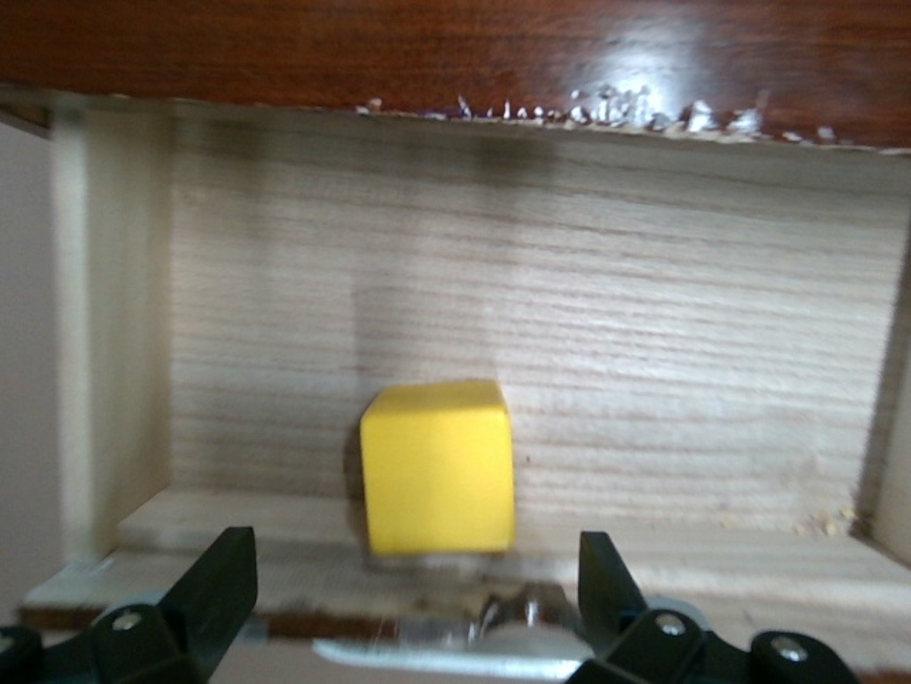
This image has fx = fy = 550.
Q: Distance between end-effector fingertips and the yellow block seen at (434,441)?
A: roughly 0.03 metres
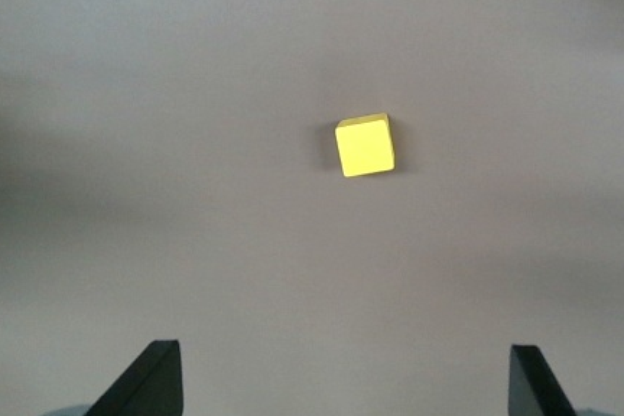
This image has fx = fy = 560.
Q: Distance between end-effector fingertips and the small yellow cube seen at (363,137)?
A: roughly 0.37 metres
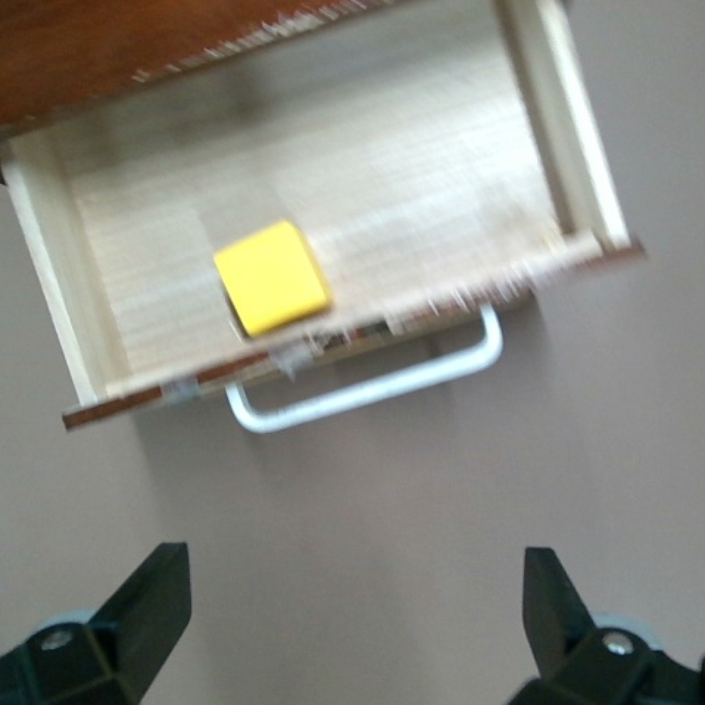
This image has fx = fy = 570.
Q: Distance between end-effector fingertips and the yellow block seen at (270,271)?
A: roughly 0.20 metres
